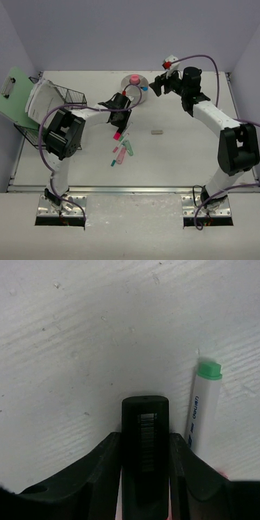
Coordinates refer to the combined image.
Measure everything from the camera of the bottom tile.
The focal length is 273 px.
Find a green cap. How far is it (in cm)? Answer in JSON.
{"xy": [210, 370], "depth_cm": 13.5}
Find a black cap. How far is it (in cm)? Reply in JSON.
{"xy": [145, 474], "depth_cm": 14.1}
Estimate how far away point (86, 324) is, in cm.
13.0
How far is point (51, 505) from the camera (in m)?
0.047
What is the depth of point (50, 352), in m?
0.134
